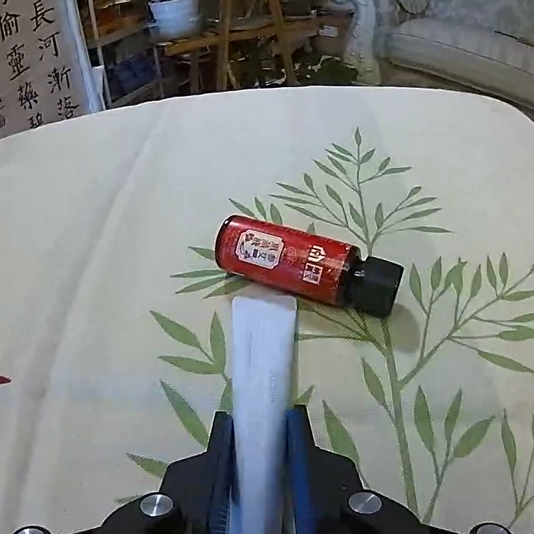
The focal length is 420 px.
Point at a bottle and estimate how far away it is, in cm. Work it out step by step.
Position in the image: (285, 259)
Edges: (216, 239), (397, 290)
Size in pixels = √((397 - 216)² + (290 - 239)²) = 188 px
Real size ≈ 7.1 cm
Distance = focal length · real size / size in pixels = 420 · 7.1 / 188 = 15.9 cm
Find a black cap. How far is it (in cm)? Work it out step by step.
Position in the image: (376, 280)
Edges: (366, 312), (383, 260)
Size in pixels = √((383 - 366)² + (312 - 260)²) = 55 px
Real size ≈ 2.0 cm
Distance = focal length · real size / size in pixels = 420 · 2.0 / 55 = 15.3 cm
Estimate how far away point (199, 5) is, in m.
1.042
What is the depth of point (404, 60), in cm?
131.9
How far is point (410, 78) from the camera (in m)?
1.376
